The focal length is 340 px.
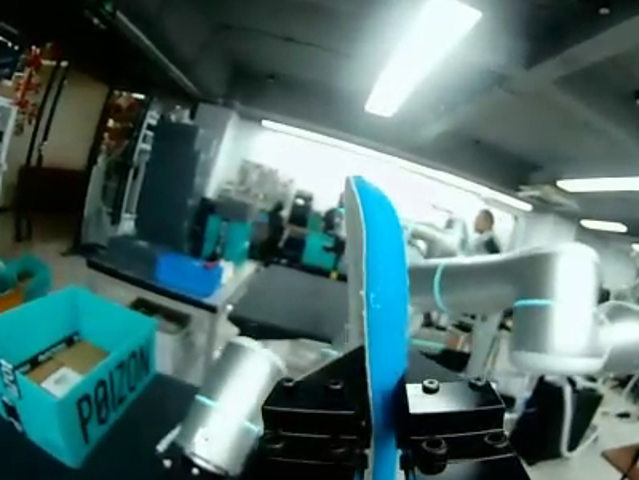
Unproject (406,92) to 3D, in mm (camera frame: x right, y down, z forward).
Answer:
(724, -1306, 2704)

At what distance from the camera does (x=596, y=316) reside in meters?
0.33

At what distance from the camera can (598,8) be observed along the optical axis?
127.5 cm

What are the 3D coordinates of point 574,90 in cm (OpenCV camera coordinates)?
(245.4, -152.3, 241.0)

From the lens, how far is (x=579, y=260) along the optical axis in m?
0.34

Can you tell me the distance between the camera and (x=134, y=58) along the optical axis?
4.28 metres

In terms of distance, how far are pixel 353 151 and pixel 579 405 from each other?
5.37 metres

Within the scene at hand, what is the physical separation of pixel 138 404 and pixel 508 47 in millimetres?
3424

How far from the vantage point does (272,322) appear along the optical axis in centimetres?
141.3

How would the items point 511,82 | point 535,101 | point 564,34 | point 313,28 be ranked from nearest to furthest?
1. point 564,34
2. point 511,82
3. point 535,101
4. point 313,28

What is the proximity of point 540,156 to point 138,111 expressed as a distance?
6087 millimetres

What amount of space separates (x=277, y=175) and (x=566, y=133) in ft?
15.97

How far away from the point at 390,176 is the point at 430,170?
736mm

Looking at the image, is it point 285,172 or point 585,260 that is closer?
point 585,260

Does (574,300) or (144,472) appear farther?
(144,472)

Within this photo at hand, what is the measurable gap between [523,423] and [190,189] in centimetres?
249.7

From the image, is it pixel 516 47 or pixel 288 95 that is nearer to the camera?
pixel 516 47

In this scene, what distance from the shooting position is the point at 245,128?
6182 mm

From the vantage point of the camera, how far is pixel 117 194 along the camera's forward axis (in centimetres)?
374.4

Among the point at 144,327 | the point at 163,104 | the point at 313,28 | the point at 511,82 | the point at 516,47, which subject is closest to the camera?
the point at 144,327

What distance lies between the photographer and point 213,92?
567.2cm

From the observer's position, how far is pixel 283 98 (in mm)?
5842

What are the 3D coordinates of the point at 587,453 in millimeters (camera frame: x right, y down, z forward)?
(1882, 1665, 1547)
